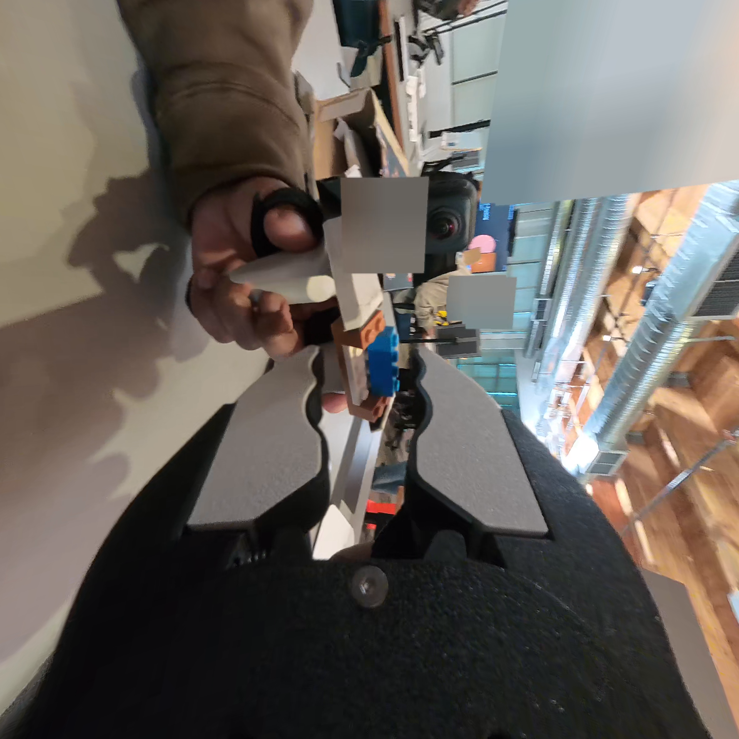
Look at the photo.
Q: How far does the camera sit from the spot at pixel (13, 690)?
A: 14.1 centimetres
Q: What's the camera depth reading for the spot at pixel (570, 730)?
A: 3.8 centimetres
Q: Where along the depth axis is the spot at pixel (612, 263), counting from the camera?
A: 442.7 centimetres
Q: How far back from the lens is the spot at pixel (695, 434)?
A: 313.6 centimetres
Q: Of the spot at pixel (208, 145) and the spot at pixel (576, 472), which sits deeper in the scene?
A: The spot at pixel (576, 472)
Q: Guess how far the spot at pixel (444, 651) is from the lens.
A: 4.3 centimetres
